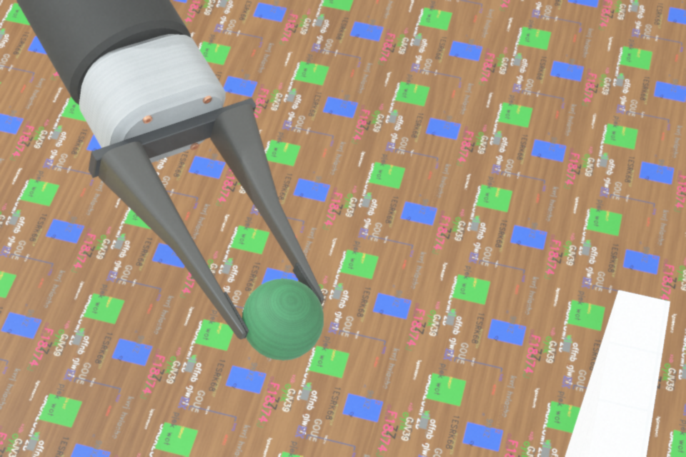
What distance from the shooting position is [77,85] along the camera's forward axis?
0.691 meters

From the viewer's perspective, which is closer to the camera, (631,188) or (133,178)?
(133,178)

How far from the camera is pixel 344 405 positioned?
1740 mm

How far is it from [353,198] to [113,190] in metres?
1.258

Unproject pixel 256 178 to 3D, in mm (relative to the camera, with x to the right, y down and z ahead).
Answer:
(-44, -25, 681)

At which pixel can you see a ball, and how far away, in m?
(283, 319), 0.632 m

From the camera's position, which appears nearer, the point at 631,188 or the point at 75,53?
the point at 75,53

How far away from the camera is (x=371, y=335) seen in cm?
179.7

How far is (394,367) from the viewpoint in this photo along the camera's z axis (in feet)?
5.809

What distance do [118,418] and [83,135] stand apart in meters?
0.471

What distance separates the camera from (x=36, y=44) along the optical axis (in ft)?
6.855

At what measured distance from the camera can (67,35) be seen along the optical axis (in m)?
0.685

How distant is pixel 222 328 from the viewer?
180.4 centimetres

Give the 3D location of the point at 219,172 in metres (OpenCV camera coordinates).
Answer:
(-0.179, -0.081, 1.950)

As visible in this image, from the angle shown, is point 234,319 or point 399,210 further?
point 399,210

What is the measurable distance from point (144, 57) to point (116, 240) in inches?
48.45

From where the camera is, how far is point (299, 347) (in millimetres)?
639

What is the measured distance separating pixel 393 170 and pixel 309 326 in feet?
4.341
